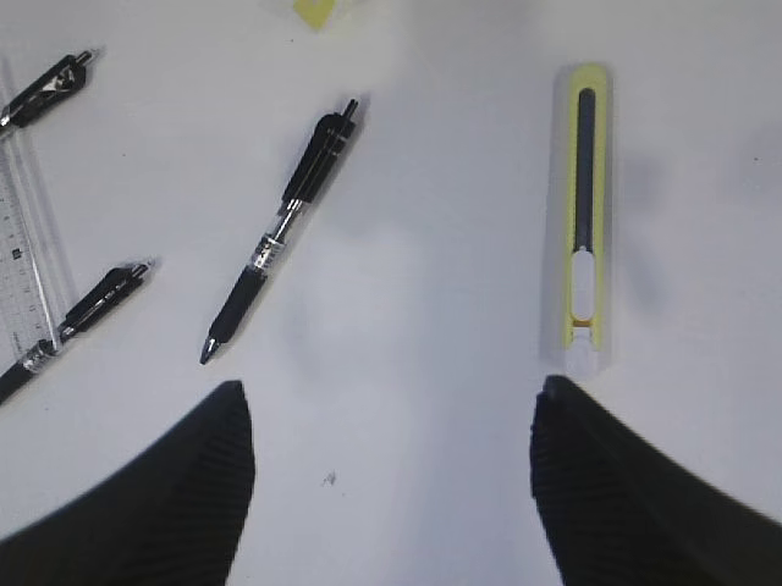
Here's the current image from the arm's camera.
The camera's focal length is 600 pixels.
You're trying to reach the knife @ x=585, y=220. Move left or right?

right

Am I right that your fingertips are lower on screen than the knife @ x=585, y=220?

yes

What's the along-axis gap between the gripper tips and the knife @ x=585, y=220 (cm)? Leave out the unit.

12.7

